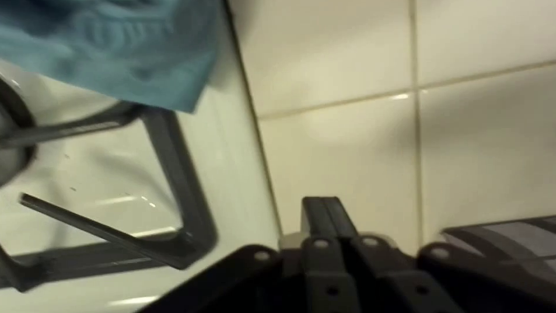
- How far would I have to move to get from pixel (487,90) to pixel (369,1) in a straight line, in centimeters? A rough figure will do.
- Roughly 8 centimeters in a straight line.
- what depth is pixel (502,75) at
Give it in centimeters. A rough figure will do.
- The depth is 22 centimeters.
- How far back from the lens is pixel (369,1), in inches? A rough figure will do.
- 8 inches, roughly.
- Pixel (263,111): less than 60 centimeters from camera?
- yes
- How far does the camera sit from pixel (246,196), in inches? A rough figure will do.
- Maybe 10 inches.
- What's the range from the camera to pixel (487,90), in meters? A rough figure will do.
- It's roughly 0.23 meters from the lens.
